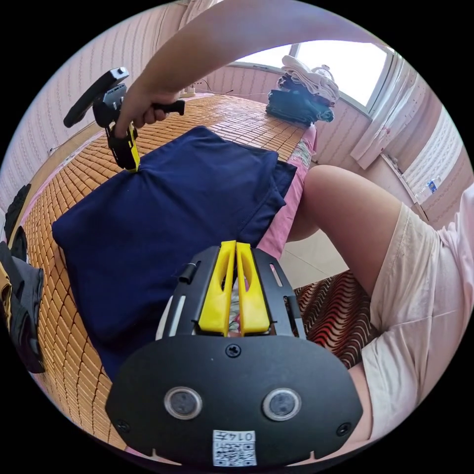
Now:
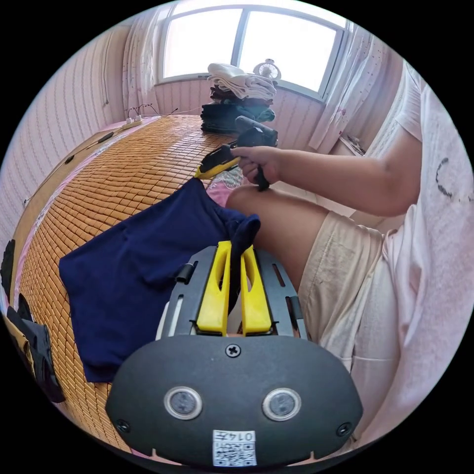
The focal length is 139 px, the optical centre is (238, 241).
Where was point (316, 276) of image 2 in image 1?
[399, 249]
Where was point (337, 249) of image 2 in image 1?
[412, 229]
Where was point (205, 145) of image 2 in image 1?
[273, 125]
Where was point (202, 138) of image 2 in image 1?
[267, 119]
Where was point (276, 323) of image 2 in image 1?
on the gripper
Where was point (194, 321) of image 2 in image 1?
on the gripper
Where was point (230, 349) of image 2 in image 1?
on the gripper
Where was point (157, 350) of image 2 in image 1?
on the gripper
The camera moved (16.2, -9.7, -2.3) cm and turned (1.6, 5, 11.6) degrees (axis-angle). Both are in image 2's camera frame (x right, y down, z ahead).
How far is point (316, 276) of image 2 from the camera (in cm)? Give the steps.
Same point in image 1: (399, 249)
Lens distortion: too large to triangulate
Estimated depth ≈ 20.1 cm
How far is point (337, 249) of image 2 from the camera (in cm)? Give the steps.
Same point in image 1: (412, 229)
Lens distortion: too large to triangulate
Estimated depth ≈ 19.1 cm
